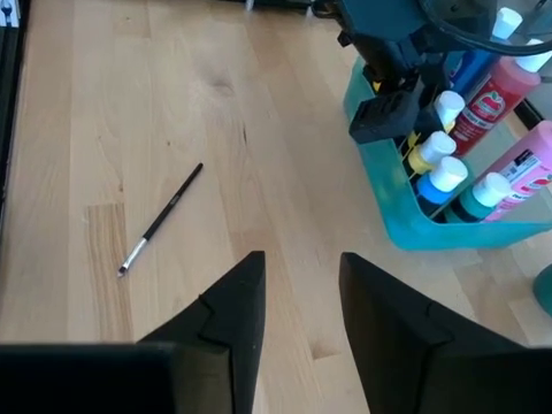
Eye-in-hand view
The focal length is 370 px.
Query: How far forward is the teal tray at (535, 217), measured from the fingertips along where the gripper points? In centimeters, please.
Result: 28.8 centimeters
Query: Is the teal tray at (535, 217) on the gripper's right or left side?
Result: right
